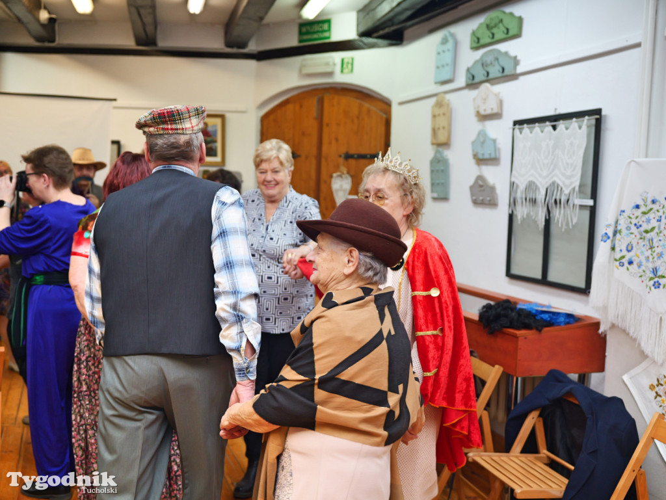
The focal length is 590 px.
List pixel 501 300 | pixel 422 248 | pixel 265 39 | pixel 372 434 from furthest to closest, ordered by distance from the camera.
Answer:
pixel 265 39, pixel 501 300, pixel 422 248, pixel 372 434

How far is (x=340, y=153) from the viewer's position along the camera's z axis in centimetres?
683

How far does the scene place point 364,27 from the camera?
632 cm

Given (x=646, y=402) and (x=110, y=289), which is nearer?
(x=110, y=289)

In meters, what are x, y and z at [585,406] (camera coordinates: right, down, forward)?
(1.16, 0.72, 2.73)

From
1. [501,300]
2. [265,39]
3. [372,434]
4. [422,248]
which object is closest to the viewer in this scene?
[372,434]

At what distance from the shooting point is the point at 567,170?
150 inches

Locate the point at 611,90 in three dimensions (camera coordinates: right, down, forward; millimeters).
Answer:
(1662, -954, 3545)

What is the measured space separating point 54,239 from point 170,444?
1.40 meters

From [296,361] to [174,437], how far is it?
1215 millimetres

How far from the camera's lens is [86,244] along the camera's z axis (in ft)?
8.39

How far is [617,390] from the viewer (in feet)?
9.66

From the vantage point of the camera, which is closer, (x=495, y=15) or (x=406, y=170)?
(x=406, y=170)

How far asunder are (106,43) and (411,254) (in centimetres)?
676

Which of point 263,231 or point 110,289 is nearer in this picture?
point 110,289

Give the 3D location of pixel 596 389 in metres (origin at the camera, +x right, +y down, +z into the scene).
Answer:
(1.58, 0.84, 3.56)

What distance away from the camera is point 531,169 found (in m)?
4.13

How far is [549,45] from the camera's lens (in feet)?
13.3

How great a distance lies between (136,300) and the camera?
1828 millimetres

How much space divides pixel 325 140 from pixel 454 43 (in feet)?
7.49

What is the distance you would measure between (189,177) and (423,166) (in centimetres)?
399

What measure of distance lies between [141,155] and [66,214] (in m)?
0.57

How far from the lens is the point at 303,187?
726cm
